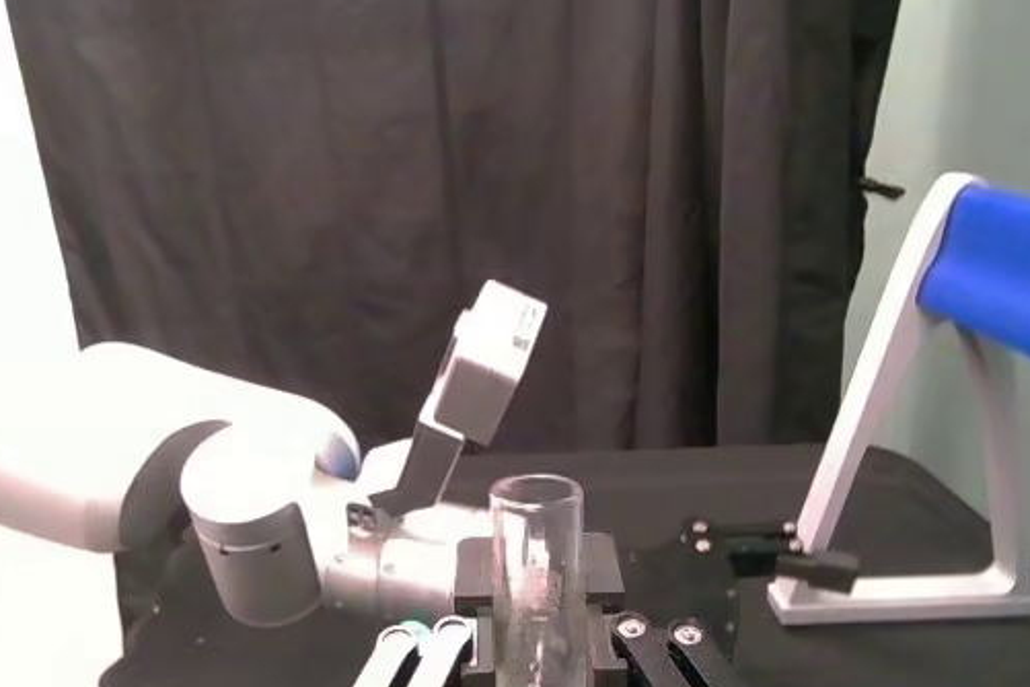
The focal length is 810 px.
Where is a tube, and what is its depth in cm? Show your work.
Position in the image: (539, 574)
Edge pixels: (494, 602), (587, 599)
Span in the image = √((587 - 494)² + (602 - 599)²) = 93 px
Physical span ≈ 1.7 cm
Depth = focal length × physical span / span in the image = 810 × 1.7 / 93 = 14.8 cm
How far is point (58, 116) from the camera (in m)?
1.24
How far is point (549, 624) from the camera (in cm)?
14.5
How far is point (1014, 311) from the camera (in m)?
0.38
